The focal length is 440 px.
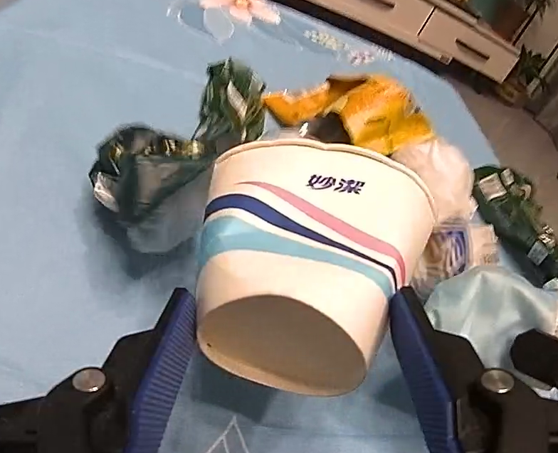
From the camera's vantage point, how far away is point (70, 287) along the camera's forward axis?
18.7 cm

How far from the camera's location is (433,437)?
2.97 inches

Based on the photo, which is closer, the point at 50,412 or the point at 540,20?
the point at 50,412

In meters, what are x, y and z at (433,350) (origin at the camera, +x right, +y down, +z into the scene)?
(0.033, 0.028, 0.089)

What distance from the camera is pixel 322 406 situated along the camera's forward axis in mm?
201

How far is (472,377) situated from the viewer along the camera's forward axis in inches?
3.12

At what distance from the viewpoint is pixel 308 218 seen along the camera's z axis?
0.436ft

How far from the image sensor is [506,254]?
36.0 cm

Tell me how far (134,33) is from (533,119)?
2.773m

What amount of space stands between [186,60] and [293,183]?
10.13 inches

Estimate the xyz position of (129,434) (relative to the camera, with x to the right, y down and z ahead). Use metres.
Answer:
(-0.027, 0.038, 0.069)

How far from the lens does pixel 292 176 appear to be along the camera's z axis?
0.487 ft

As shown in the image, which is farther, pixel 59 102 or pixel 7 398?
pixel 59 102

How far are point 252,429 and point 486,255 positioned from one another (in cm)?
18.8

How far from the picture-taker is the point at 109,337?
0.595ft

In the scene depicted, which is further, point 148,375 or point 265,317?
point 265,317

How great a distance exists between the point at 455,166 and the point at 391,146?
47 millimetres

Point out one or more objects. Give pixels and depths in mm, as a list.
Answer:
- paper cup (309, 257): 118 mm
